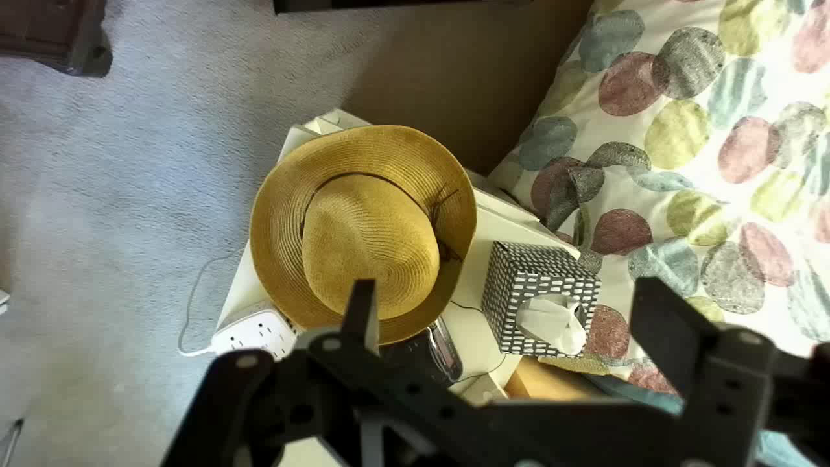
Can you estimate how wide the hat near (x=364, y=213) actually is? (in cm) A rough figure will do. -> 29 cm
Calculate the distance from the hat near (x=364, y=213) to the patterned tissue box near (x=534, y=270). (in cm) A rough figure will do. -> 22 cm
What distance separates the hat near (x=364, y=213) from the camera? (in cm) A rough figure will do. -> 56 cm
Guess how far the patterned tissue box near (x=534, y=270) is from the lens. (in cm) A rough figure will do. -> 59 cm
